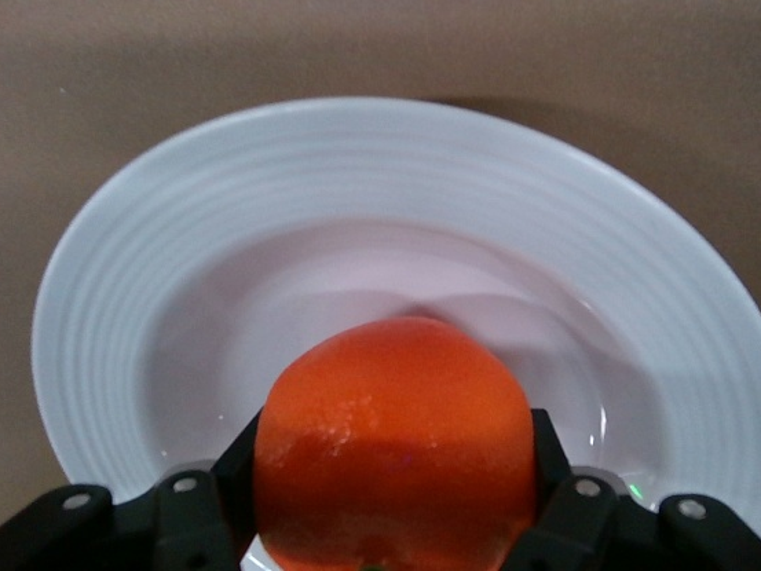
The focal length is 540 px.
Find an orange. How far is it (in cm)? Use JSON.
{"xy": [395, 453], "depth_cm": 11.3}
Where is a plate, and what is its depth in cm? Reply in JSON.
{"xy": [288, 223], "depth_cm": 13.5}
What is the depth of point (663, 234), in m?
0.118
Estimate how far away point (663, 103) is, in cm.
13.4
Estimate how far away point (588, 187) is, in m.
0.116
